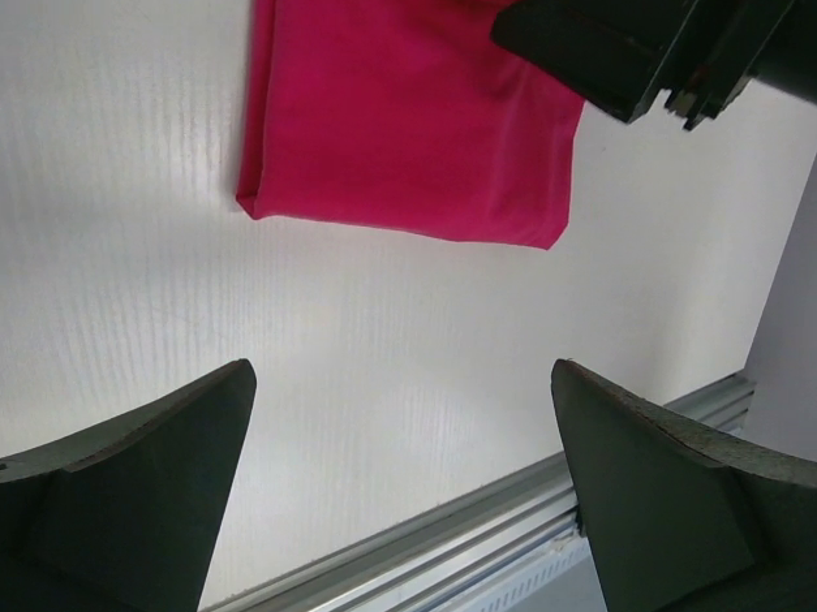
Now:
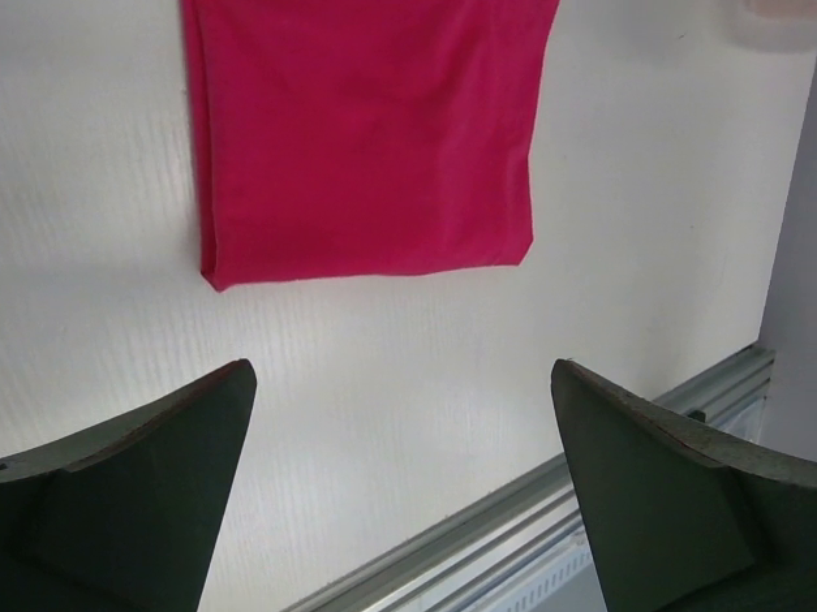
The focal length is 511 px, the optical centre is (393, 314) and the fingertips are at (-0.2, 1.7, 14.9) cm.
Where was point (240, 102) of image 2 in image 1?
[308, 17]
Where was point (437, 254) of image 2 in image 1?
[477, 221]
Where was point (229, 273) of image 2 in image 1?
[269, 200]
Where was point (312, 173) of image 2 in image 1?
[368, 109]
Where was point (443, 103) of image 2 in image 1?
[504, 63]
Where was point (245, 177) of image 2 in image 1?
[302, 99]
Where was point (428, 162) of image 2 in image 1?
[482, 121]
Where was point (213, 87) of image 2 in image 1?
out of view
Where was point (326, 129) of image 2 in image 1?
[389, 65]
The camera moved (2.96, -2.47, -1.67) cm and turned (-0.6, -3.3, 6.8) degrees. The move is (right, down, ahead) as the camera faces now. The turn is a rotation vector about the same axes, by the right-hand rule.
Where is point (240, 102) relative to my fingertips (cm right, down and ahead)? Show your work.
Same point in image 1: (308, 17)
Lens distortion: small
Corrected for the turn = (308, 17) rotated by (0.6, 3.3, -6.8) degrees = (303, 23)
Disparity in y = 23 - 102 = -79 px
Pixels from centre = 23 - 314 = -291 px
Depth = (focal length · move down - pixels from centre · move ahead) / disparity = (511 · (-2.47) - (-291) · (-1.67)) / (-79) = (-1262.17 - 485.97) / (-79) = -1748.14 / (-79) = 22.1 cm
Right of the camera = (x - centre x) · depth / focal length = (240 - 393) · 22.1 / 511 = -6.6 cm
Down from the camera = (y - centre y) · depth / focal length = (102 - 314) · 22.1 / 511 = -9.2 cm
From the fingertips = (right, down, depth) - fingertips = (-6.6, -9.2, 22.1) - (-0.2, 1.7, 14.9) = (-6.4, -10.9, 7.2) cm
Is that point where the fingertips would close? no
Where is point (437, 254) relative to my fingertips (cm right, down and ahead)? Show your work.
Same point in image 1: (477, 221)
Lens distortion: small
Corrected for the turn = (477, 221) rotated by (0.6, 3.3, -6.8) degrees = (496, 203)
Disparity in x = 496 - 437 = 59 px
Pixels from centre = 496 - 393 = 103 px
Depth = (focal length · move right - pixels from centre · move ahead) / disparity = (511 · 2.96 - 103 · (-1.67)) / 59 = (1512.56 - (-172.01)) / 59 = 1684.57 / 59 = 28.6 cm
Right of the camera = (x - centre x) · depth / focal length = (437 - 393) · 28.6 / 511 = 2.5 cm
Down from the camera = (y - centre y) · depth / focal length = (254 - 314) · 28.6 / 511 = -3.4 cm
From the fingertips = (right, down, depth) - fingertips = (2.5, -3.4, 28.6) - (-0.2, 1.7, 14.9) = (2.7, -5.1, 13.7) cm
Is that point where the fingertips would close? no
